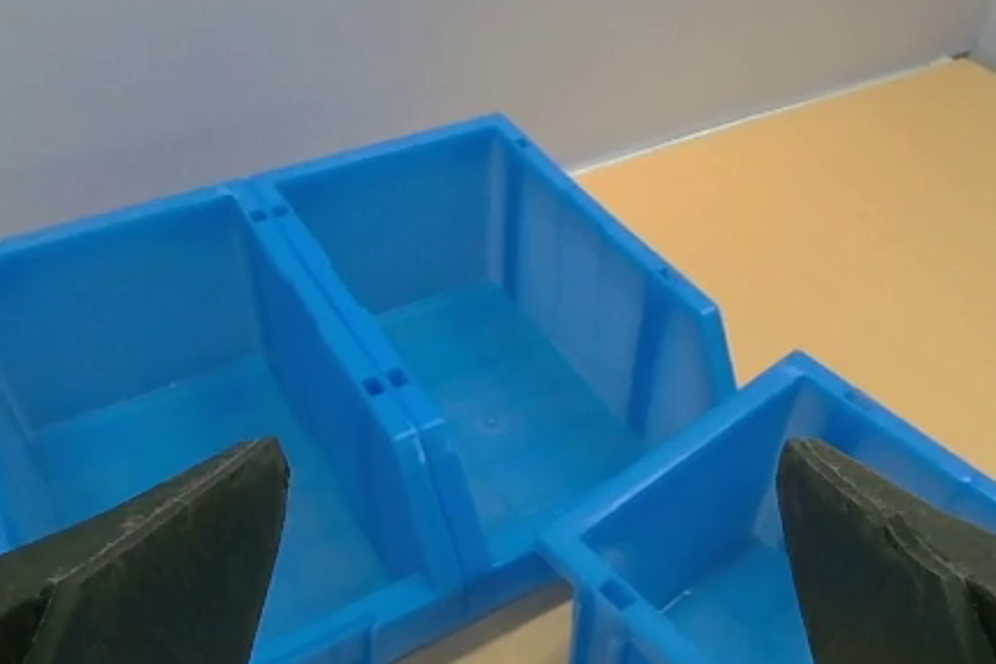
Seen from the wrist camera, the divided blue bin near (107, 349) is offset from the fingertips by 234 millimetres to the left.
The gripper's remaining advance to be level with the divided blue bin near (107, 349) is 221 millimetres.
